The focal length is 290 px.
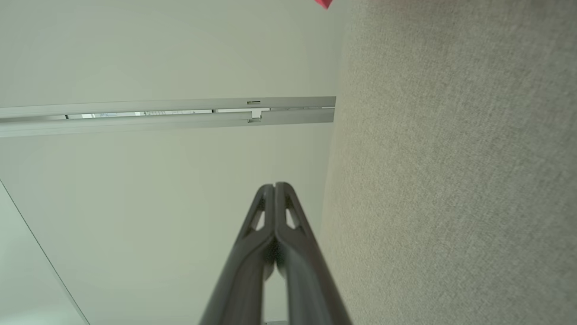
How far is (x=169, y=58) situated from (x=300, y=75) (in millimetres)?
312

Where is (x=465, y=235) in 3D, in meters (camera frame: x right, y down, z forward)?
(0.105, 0.044, 0.180)

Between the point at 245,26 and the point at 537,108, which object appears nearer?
the point at 537,108

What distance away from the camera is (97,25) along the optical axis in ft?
1.937

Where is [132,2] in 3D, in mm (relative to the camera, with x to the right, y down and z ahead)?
(-322, -333, 581)

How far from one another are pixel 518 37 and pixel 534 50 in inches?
0.43

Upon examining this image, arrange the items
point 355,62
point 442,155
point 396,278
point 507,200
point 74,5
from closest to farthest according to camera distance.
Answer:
1. point 507,200
2. point 442,155
3. point 396,278
4. point 355,62
5. point 74,5

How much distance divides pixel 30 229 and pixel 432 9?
1.102 metres

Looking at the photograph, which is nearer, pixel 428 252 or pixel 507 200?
pixel 507 200

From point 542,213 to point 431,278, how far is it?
9.6cm

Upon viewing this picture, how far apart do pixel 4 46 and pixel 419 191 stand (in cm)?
84.2

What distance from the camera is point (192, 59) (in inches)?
26.11

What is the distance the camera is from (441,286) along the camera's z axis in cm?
20.2

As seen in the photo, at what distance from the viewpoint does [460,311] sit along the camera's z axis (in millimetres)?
185

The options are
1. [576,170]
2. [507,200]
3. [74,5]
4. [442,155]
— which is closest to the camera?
[576,170]

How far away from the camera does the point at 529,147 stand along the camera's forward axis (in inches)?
5.55

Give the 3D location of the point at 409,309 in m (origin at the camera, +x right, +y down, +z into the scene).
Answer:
(0.097, 0.119, 0.238)

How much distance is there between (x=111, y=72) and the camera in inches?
25.30

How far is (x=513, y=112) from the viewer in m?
0.148

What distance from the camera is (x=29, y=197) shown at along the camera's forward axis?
75.2 centimetres

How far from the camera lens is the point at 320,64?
0.721 m

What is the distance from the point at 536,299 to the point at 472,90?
110 millimetres
